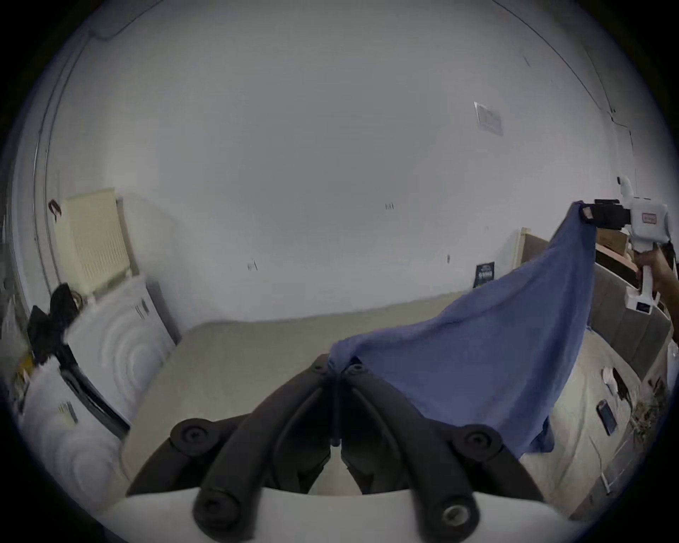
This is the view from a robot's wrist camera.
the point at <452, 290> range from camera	1048 mm
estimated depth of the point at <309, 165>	733 mm
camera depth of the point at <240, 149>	662 mm
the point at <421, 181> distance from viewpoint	802 mm
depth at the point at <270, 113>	618 mm
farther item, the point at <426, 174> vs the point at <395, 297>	the point at <395, 297>
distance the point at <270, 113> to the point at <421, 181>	719 mm
